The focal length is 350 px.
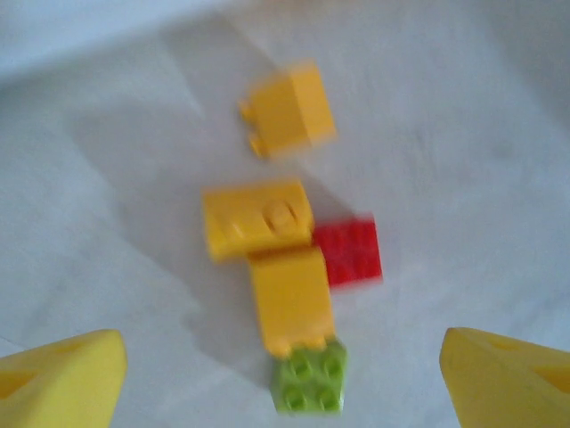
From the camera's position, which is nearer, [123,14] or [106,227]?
[123,14]

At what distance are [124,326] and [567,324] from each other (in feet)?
0.843

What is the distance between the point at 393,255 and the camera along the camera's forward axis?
0.191 meters

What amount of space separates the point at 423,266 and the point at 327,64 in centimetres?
12.1

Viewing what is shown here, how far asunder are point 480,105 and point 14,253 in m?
0.252

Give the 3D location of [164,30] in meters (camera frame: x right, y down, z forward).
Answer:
(-0.055, -0.088, 0.166)

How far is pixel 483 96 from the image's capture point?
0.655 ft

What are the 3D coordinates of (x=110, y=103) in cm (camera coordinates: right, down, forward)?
(-7.9, -5.2, 16.3)

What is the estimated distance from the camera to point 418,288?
0.195m

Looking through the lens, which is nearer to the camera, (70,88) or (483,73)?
(70,88)

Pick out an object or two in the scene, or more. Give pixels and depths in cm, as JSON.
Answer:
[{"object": "green brick", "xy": [309, 379], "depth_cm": 16.5}, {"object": "red brick", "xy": [349, 251], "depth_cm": 16.3}, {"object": "yellow brick", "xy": [291, 299], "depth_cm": 14.9}]

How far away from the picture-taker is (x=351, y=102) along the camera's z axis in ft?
0.606

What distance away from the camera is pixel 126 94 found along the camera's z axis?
164mm

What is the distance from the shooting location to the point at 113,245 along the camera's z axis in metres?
0.164

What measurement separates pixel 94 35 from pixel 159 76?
3.7 centimetres

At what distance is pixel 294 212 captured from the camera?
0.150m

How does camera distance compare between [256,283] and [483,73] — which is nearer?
[256,283]

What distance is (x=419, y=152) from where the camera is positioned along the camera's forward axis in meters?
0.193
